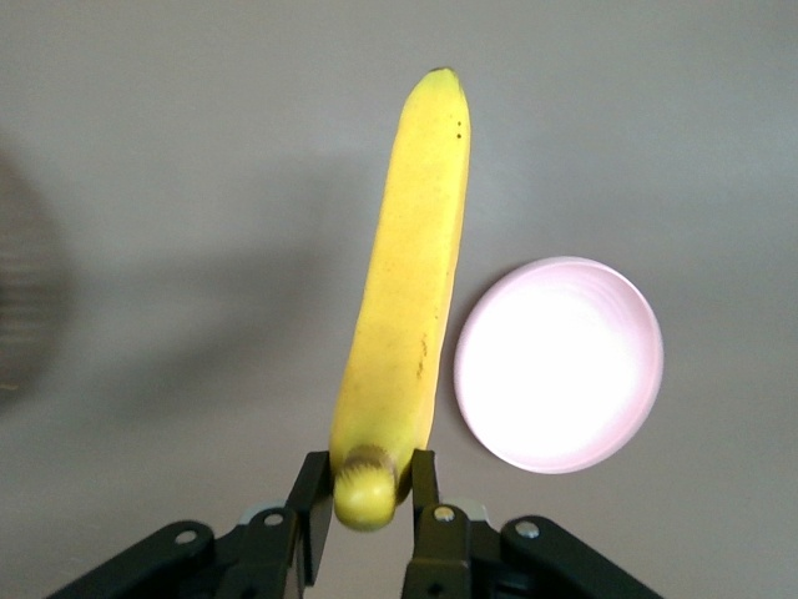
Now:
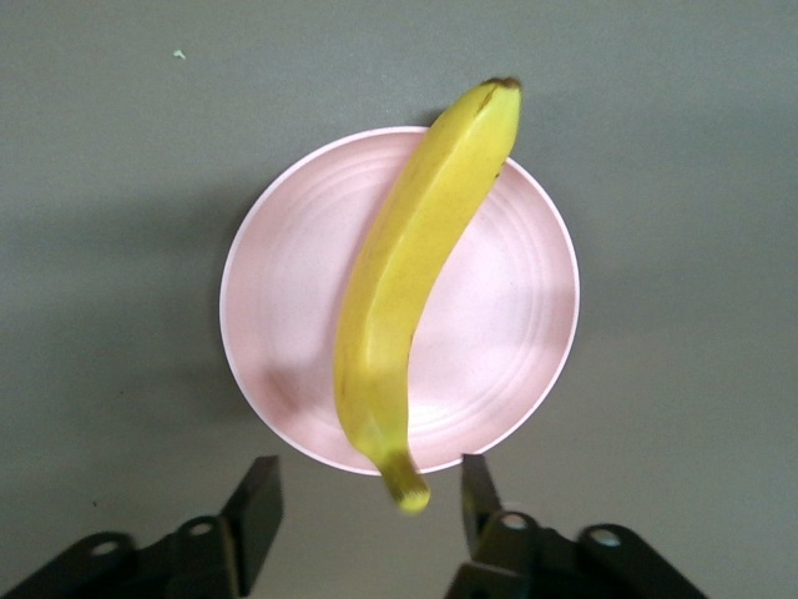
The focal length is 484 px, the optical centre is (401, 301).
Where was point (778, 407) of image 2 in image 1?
[782, 434]
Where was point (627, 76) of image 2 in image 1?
[681, 227]
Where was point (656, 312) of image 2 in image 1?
[701, 368]
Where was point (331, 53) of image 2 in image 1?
[521, 214]
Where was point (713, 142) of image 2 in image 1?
[731, 264]
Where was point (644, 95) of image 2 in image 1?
[690, 237]
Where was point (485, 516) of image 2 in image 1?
on the gripper
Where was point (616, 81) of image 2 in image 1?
[675, 229]
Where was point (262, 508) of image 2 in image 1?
on the gripper
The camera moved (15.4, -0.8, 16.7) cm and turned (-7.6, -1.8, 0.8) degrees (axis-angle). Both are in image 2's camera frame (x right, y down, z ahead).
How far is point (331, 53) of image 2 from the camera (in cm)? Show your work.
Same point in image 1: (521, 214)
Lens distortion: small
With the camera's turn undone = (521, 214) rotated by (7.6, 1.8, -0.8) degrees = (540, 143)
Parallax in x = 540 - 331 = 209 px
Pixels from centre = 540 - 401 = 139 px
Depth = (focal length * move right - pixels from centre * move ahead) / parallax = (484 * 15.4 - 139 * 16.7) / 209 = (7453.6 - 2321.3) / 209 = 5132.3 / 209 = 24.6 cm
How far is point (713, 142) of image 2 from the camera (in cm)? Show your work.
Same point in image 1: (731, 264)
Lens distortion: small
With the camera's turn undone = (731, 264) rotated by (7.6, 1.8, -0.8) degrees = (760, 192)
Parallax in y = 192 - 142 = 50 px
Pixels from centre = 192 - 301 = -109 px
Depth = (focal length * move down - pixels from centre * move ahead) / parallax = (484 * (-0.8) - (-109) * 16.7) / 50 = (-387.2 - (-1820.3)) / 50 = 1433.1 / 50 = 28.7 cm
